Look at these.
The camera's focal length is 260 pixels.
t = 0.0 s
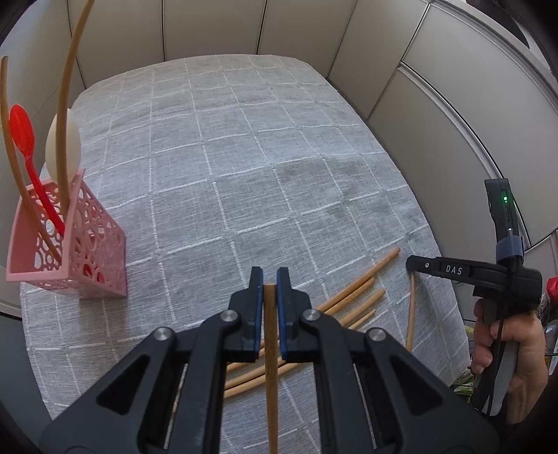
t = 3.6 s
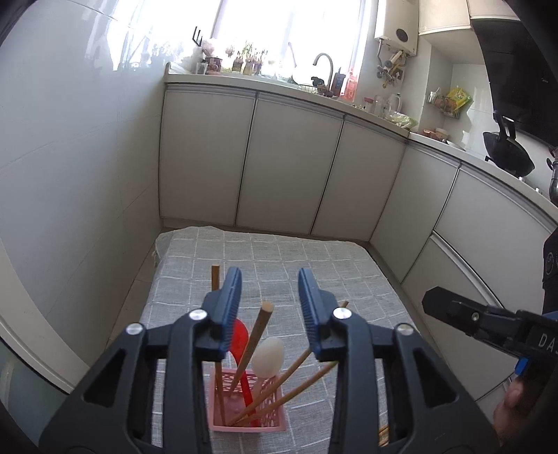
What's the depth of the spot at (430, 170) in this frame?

Approx. 735 millimetres

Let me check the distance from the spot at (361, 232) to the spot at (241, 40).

Approx. 1421 millimetres

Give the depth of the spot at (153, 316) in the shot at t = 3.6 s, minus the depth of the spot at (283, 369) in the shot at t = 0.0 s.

156 millimetres

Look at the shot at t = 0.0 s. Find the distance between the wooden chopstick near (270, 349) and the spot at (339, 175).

Approx. 229 millimetres

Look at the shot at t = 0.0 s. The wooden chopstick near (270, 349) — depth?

Approx. 94 millimetres

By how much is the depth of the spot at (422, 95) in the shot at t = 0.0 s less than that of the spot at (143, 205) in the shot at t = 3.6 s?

283 millimetres

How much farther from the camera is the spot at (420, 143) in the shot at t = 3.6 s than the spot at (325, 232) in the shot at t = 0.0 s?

565 millimetres

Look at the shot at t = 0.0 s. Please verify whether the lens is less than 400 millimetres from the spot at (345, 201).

Yes

